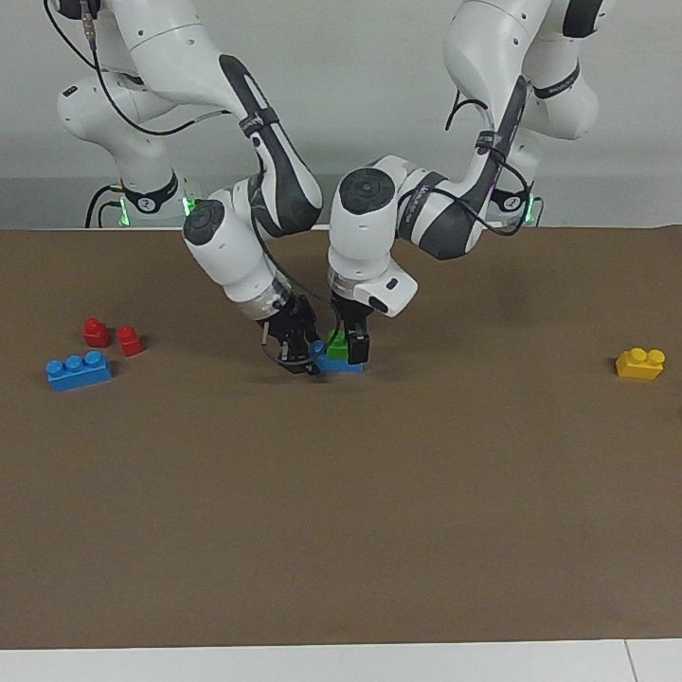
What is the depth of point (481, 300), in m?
1.14
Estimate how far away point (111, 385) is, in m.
1.01
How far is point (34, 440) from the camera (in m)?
0.95
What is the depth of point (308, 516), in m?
0.88
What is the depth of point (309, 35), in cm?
154.1
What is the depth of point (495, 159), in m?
0.75
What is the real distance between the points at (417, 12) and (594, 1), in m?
0.81
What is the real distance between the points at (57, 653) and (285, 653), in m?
0.30
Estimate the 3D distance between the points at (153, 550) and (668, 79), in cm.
183.6
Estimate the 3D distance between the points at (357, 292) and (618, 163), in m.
1.53
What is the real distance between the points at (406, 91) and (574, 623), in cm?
142.8
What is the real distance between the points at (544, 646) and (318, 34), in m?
1.48
